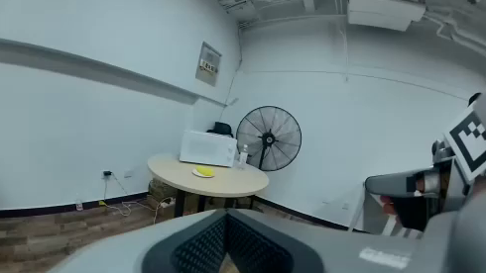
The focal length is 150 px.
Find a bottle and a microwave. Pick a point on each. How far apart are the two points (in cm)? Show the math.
Bottle: at (244, 151), depth: about 127.7 cm
Microwave: at (202, 148), depth: about 121.3 cm
Difference in the image plane: about 35.2 cm
Depth difference = 127.7 - 121.3 = 6.4 cm
Total distance = sqrt(difference in the image plane^2 + depth difference^2) = sqrt(35.2^2 + 6.4^2) = 35.8 cm
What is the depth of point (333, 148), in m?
1.687
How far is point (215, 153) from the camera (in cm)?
124.3
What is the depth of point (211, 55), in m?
2.118
